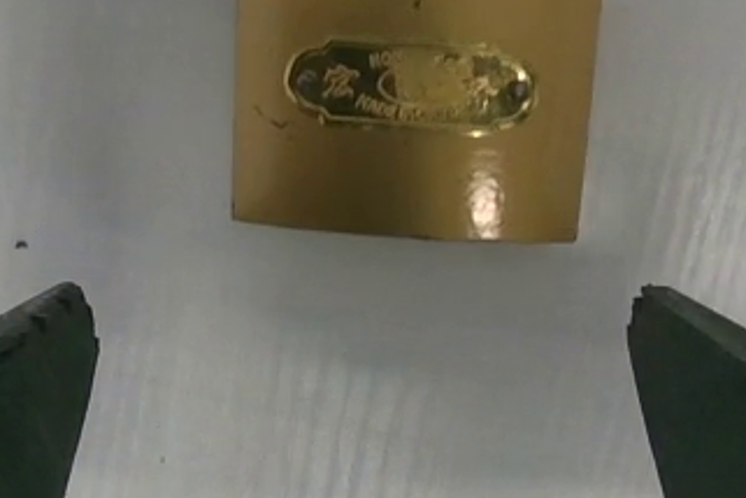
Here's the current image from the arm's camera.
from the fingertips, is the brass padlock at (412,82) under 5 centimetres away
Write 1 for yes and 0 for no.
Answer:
1
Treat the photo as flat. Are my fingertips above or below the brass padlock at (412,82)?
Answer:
below
